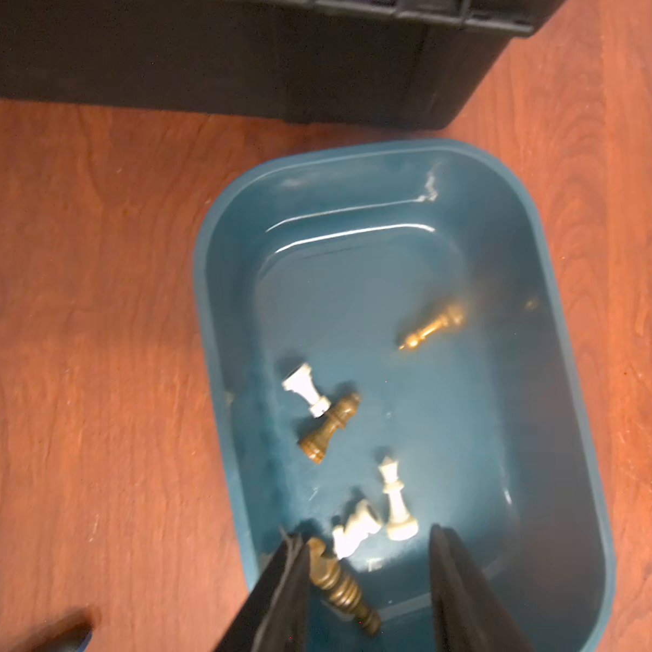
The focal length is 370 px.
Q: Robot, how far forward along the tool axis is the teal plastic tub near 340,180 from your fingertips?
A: Approximately 139 mm.
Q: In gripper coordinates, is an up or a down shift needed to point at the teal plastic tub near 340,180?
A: Up.
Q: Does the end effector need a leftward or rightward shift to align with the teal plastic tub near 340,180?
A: Left.
